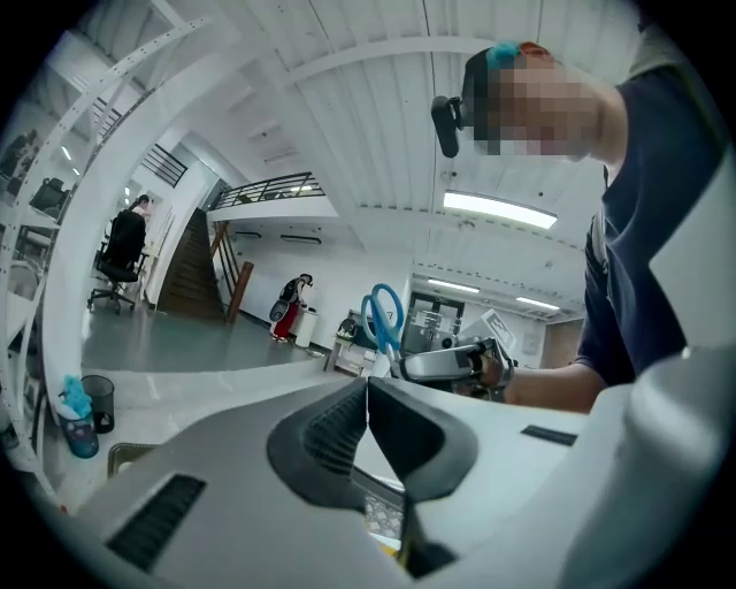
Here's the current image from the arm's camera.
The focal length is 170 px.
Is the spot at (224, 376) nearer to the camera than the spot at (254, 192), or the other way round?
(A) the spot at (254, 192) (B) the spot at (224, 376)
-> B
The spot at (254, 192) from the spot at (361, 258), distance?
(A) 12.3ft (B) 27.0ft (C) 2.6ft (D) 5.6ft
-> A
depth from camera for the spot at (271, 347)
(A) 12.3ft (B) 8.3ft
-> B
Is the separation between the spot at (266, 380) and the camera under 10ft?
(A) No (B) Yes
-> B
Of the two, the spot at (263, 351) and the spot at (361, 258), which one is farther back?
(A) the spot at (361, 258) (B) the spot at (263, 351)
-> A
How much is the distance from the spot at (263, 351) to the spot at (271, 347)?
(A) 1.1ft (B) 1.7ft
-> A
